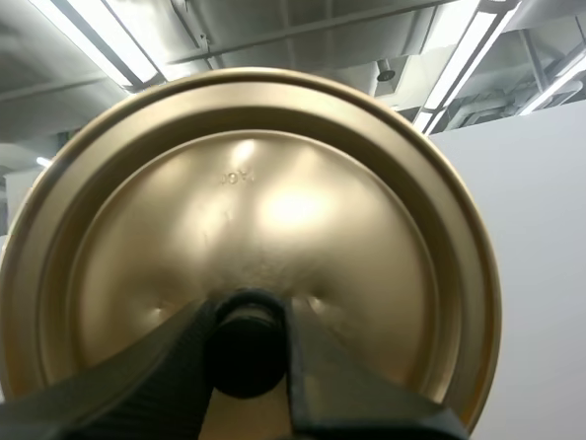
Of the gold lid @ (247, 230) and the spot at pixel (556, 409), which one is farther from the camera? Use a full sentence.
Answer: Of the spot at pixel (556, 409) and the gold lid @ (247, 230), the one with the larger depth is the spot at pixel (556, 409).
Give me the range from the camera to the spot at pixel (39, 290). Use a full sentence.
Answer: The range from the camera to the spot at pixel (39, 290) is 0.14 m.
What is the depth value of the spot at pixel (3, 69)? Use a full sentence.
Answer: Measured from the camera, the spot at pixel (3, 69) is 1.77 m away.
Depth reading at the spot at pixel (78, 69)? Use a full sentence.
Answer: From the lens, the spot at pixel (78, 69) is about 1.86 m away.
Compute the depth of the spot at pixel (484, 86) in camera coordinates. Use a full sentence.
Answer: Measured from the camera, the spot at pixel (484, 86) is 3.92 m away.
What's the 3D distance the spot at pixel (425, 106) to the gold lid @ (247, 230)? Use a full sentence.
Answer: The actual distance between the spot at pixel (425, 106) and the gold lid @ (247, 230) is close to 3.09 m.
Tell me how far into the scene the spot at pixel (397, 75) sits, measured from the camera. Use a full sentence.
Answer: The spot at pixel (397, 75) has a depth from the camera of 2.86 m.
So how far away from us is the spot at pixel (425, 106) in this picture? Use a full sentence.
Answer: The camera sees the spot at pixel (425, 106) at a depth of 2.92 m.
